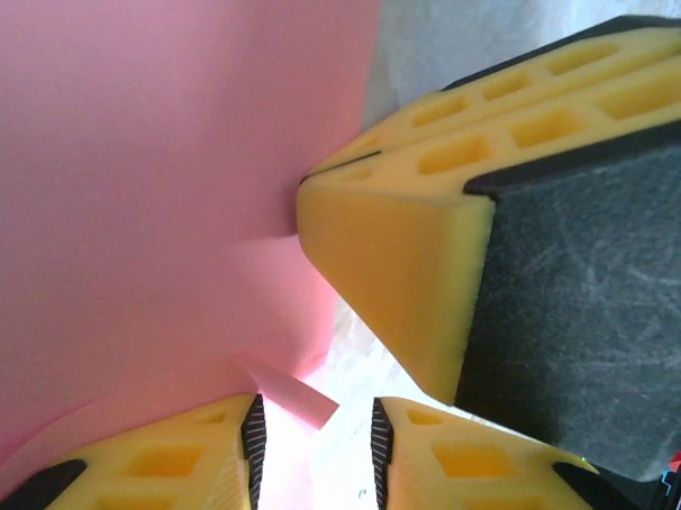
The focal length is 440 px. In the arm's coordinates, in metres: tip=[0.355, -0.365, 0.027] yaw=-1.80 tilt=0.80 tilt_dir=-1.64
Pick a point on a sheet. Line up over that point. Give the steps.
Sheet: pixel (130, 184)
Going straight down, the gripper lands at: (288, 396)
Error right in the picture ≈ -0.029 m
Error up in the picture ≈ 0.052 m
Picture right, in the arm's axes = (cos(yaw), sin(yaw)) = (cos(-1.80), sin(-1.80)) = (-0.227, -0.974)
Picture up, in the arm's axes = (-sin(yaw), cos(yaw)) = (0.974, -0.227)
Move = error right × picture right + error up × picture up = -0.029 × (-0.227, -0.974) + 0.052 × (0.974, -0.227) = (0.057, 0.016) m
New position = tip + move = (0.355, -0.365) + (0.057, 0.016) = (0.412, -0.349) m
Distance to move = √(0.057² + 0.016²) = 0.059 m
Already lined up (within 0.02 m)? 0.059 ≥ 0.02, so no
